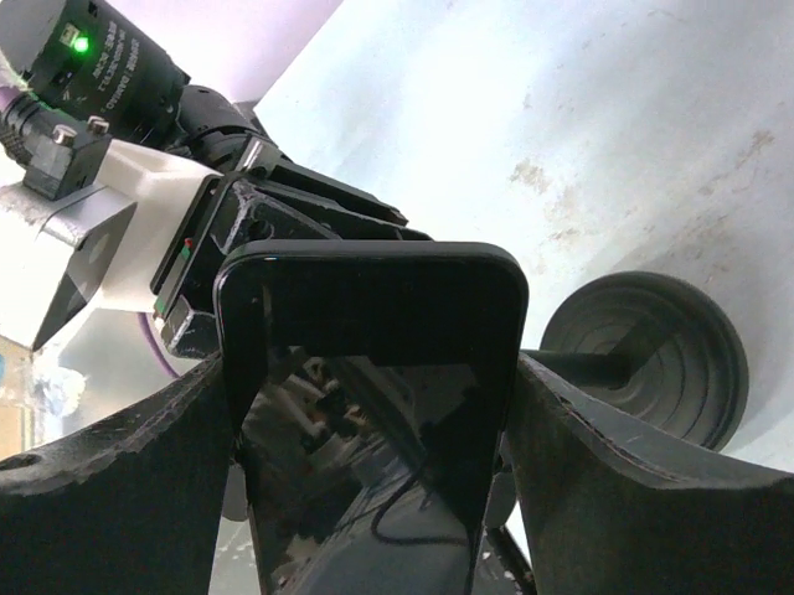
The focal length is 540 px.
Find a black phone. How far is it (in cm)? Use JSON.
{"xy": [370, 327], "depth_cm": 12.2}
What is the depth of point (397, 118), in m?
0.52
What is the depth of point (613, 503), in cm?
7.7
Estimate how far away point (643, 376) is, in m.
0.28
